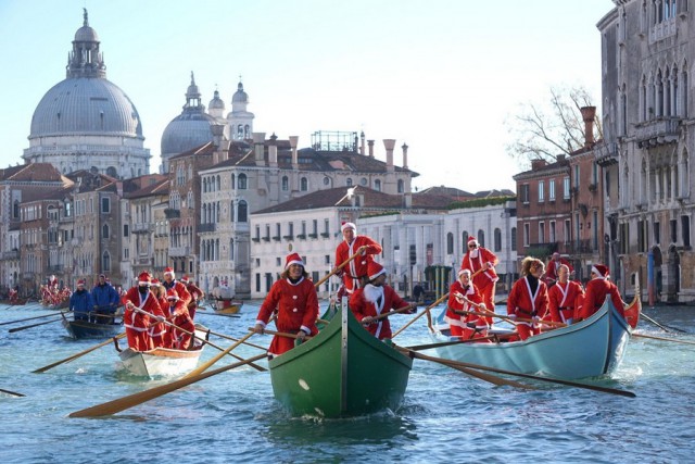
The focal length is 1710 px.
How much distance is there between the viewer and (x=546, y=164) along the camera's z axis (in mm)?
74125

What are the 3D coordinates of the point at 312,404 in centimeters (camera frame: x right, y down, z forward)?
(-37, 179, 1773)

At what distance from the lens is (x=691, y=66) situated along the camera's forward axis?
54906 millimetres

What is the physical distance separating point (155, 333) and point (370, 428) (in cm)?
837

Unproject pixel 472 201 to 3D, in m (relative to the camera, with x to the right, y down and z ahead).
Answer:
(5.86, -1.42, 79.88)

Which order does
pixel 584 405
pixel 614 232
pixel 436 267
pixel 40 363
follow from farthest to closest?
1. pixel 436 267
2. pixel 614 232
3. pixel 40 363
4. pixel 584 405

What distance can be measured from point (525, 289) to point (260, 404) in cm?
414

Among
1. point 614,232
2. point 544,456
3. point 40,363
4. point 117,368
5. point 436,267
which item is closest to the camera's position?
point 544,456

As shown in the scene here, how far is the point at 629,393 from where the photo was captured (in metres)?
17.7

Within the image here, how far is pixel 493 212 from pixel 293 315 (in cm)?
6018

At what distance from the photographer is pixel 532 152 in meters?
75.7

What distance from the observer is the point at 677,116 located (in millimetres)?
56125

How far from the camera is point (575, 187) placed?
69.2m

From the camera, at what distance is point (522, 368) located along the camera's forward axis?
2298 cm

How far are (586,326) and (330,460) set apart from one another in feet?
21.3

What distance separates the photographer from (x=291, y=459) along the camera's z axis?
16.3 m

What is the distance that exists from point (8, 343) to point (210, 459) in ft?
82.8

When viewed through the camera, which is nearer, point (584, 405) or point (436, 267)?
point (584, 405)

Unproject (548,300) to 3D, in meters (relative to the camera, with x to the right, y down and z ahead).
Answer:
(2.74, 0.93, 23.25)

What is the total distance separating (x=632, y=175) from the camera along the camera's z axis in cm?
6081

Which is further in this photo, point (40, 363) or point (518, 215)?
point (518, 215)

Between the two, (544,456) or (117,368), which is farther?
(117,368)

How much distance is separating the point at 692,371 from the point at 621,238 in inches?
1464
